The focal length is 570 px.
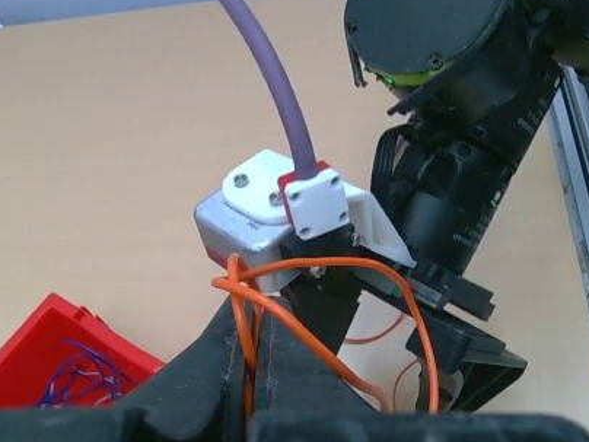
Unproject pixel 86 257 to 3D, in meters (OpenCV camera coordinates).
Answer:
(-0.189, 0.033, 0.513)

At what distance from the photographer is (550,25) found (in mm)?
238

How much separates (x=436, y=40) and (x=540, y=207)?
1.020 feet

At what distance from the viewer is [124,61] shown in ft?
2.326

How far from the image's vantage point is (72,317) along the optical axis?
0.378m

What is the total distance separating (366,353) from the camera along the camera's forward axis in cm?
40.7

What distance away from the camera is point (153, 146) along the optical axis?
1.950 feet

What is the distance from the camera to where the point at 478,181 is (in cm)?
25.2

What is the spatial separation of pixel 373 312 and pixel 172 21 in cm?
50.9

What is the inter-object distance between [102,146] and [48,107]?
12.3 cm

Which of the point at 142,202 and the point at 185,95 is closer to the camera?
the point at 142,202

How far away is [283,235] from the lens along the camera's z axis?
195mm

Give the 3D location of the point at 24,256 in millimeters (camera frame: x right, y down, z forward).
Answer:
(-255, 33, 528)

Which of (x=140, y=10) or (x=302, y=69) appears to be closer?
(x=302, y=69)

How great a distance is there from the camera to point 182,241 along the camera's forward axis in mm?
506

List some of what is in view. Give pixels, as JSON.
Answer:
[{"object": "orange cable", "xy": [322, 263]}]

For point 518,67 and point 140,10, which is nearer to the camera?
point 518,67

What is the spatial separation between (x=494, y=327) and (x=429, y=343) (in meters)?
0.214
